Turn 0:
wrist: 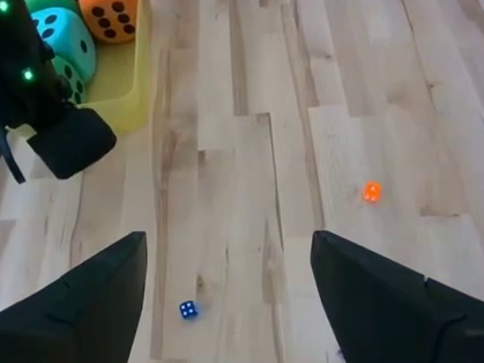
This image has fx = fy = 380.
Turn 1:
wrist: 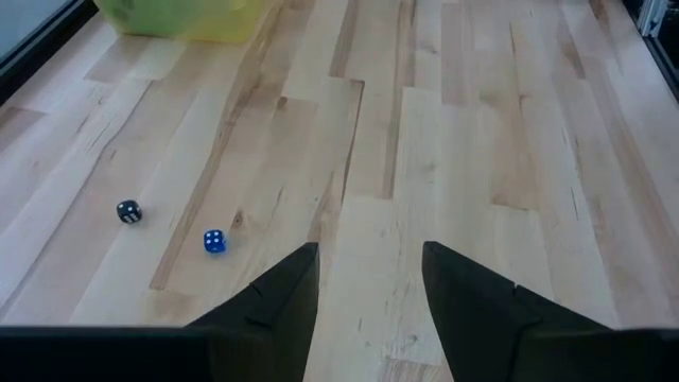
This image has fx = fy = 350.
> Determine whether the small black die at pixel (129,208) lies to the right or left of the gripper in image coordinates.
Left
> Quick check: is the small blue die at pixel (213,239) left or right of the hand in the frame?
Left
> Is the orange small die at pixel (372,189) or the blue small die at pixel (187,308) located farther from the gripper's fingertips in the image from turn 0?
The orange small die
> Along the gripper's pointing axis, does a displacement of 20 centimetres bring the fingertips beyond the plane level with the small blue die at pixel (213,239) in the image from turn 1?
Yep
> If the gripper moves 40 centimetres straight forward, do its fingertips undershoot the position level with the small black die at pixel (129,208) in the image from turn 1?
Nope
